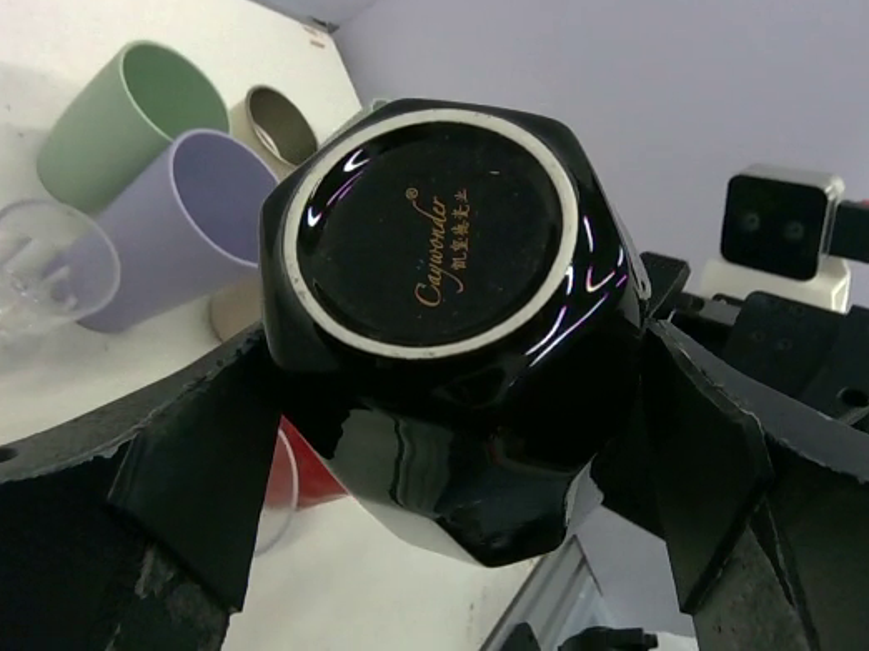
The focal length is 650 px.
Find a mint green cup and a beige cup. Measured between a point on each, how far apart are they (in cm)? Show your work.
Mint green cup: pixel (150, 94), depth ≈ 41.8 cm
Beige cup: pixel (283, 130), depth ≈ 54.7 cm
Gap across the image ≈ 4.5 cm
Depth gap = 54.7 - 41.8 = 12.9 cm
Total distance = sqrt(gap across the image^2 + depth gap^2) = sqrt(4.5^2 + 12.9^2) = 13.7 cm
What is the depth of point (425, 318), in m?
0.100
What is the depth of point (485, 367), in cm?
9.8
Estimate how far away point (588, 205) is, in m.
0.108
